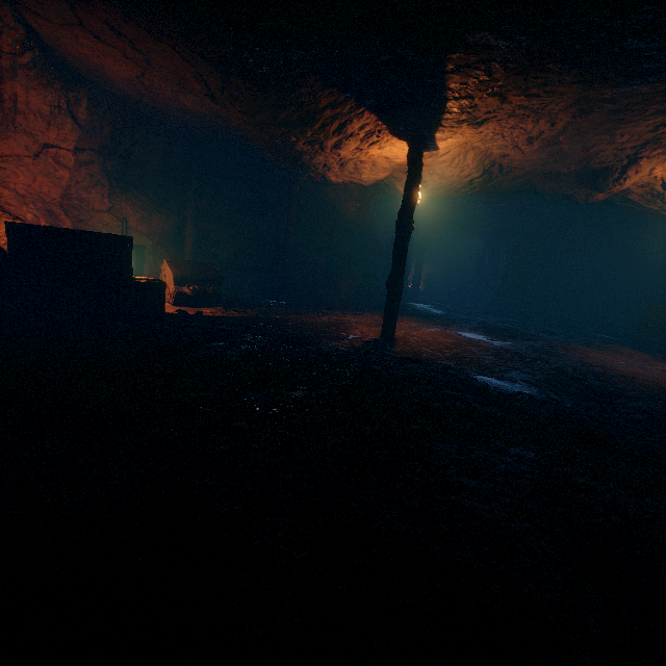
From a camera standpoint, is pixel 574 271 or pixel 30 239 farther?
pixel 574 271

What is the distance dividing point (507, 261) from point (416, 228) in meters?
5.02

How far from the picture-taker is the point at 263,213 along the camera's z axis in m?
12.3

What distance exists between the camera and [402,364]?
19.1 feet

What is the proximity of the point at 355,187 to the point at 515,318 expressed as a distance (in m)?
10.2

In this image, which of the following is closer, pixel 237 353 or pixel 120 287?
pixel 237 353

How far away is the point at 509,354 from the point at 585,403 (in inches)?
111

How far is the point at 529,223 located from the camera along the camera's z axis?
16062 millimetres

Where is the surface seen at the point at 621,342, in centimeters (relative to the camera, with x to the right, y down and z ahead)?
(1154, 39, 1330)

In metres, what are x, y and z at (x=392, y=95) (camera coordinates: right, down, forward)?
(1.17, -4.64, 6.50)

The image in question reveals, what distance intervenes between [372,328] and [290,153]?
5.14 meters

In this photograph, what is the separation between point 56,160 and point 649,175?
15302 mm

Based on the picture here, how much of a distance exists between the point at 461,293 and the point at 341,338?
19592 mm

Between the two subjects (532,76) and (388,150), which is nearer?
(532,76)

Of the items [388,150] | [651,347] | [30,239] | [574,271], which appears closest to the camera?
[30,239]

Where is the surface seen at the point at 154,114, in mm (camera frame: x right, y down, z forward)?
(-5112, -6245, 9539)

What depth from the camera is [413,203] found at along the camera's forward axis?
307 inches

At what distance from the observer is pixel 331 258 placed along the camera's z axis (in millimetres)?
15039

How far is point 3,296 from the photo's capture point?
6477 mm

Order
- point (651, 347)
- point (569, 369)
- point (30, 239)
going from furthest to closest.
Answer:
point (651, 347), point (569, 369), point (30, 239)

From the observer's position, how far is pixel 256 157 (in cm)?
1084

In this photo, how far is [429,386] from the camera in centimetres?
491

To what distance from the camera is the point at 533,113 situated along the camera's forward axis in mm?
7105
